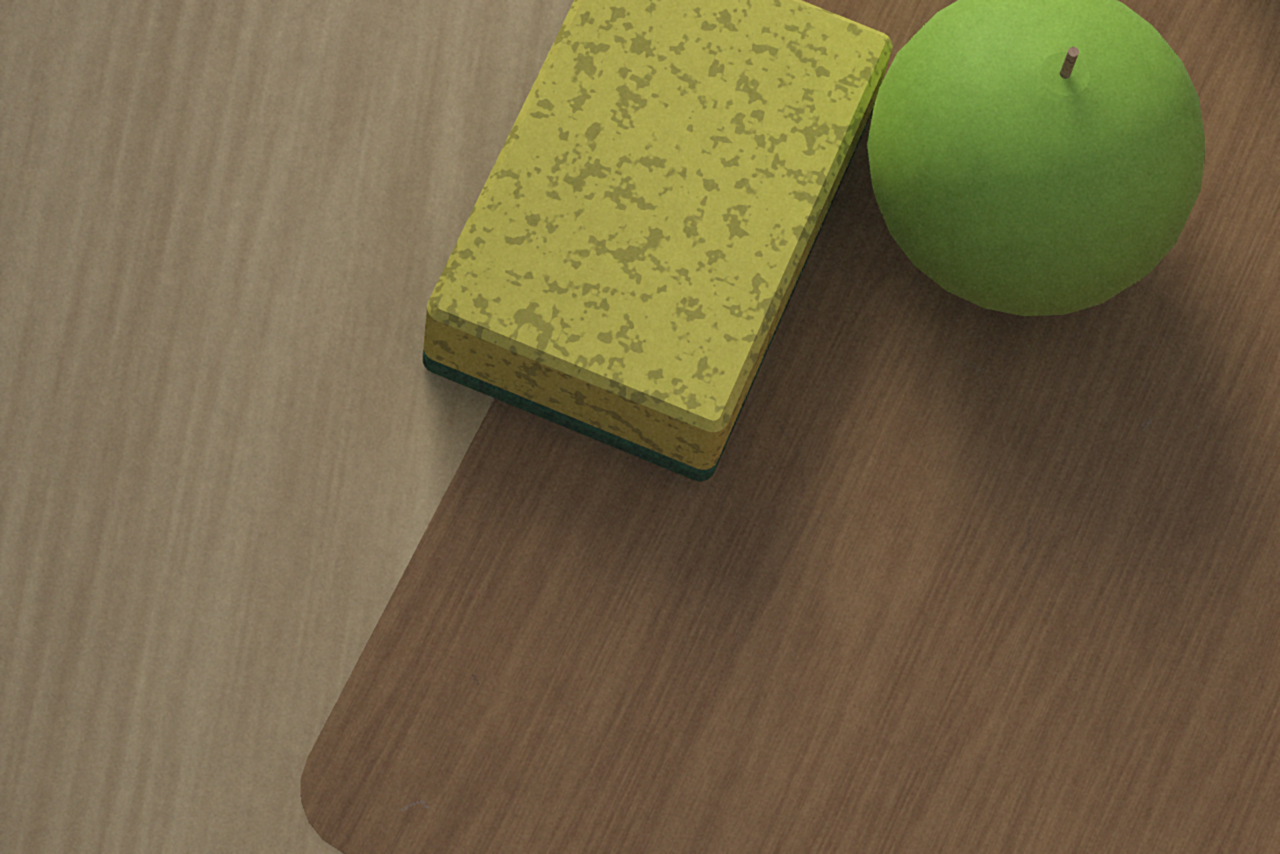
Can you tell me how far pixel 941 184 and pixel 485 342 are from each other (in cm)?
10.9

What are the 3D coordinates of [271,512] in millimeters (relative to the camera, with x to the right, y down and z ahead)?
(-84, 20, 893)

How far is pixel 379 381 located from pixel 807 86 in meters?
0.121

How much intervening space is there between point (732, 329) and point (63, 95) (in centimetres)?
17.4

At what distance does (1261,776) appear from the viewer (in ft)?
2.913

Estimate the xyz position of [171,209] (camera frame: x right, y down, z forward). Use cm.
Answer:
(-11.0, -5.1, 92.2)

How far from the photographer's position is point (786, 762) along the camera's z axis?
2.884 feet

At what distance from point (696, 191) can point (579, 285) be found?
0.037m

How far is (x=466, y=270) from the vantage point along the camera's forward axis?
887 mm

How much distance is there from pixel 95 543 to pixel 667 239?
5.80 inches

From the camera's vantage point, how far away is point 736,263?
89.3 cm

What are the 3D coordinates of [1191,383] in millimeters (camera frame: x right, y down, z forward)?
(131, -10, 926)

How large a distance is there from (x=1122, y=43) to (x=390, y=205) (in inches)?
6.98

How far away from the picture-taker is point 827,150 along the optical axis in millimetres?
907

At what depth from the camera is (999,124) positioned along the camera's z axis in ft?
2.861

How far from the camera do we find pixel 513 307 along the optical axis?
0.884 metres

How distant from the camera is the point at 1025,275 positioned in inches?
34.80

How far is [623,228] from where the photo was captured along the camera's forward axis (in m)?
0.894
